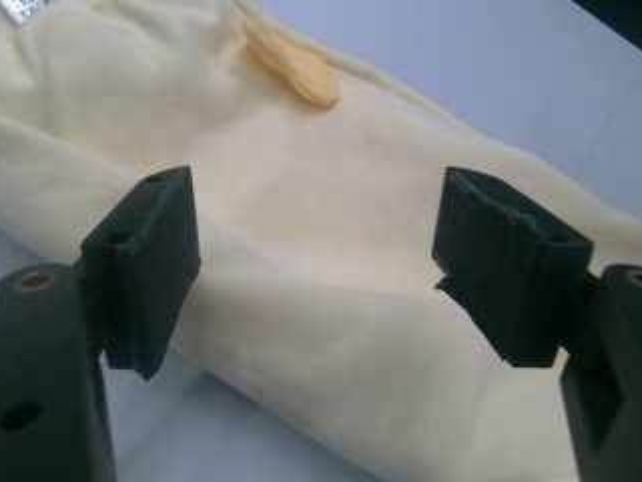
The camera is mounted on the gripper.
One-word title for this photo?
Fabric

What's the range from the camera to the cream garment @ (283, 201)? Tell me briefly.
It's roughly 7.2 in from the lens.

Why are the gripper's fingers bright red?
They're actually black.

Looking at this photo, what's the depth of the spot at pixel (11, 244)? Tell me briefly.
I'd say 5.5 in.

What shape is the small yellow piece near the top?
Elongated with rounded ends

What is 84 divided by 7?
84 divided by 7 is 12.

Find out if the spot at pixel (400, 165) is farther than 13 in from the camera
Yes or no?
no

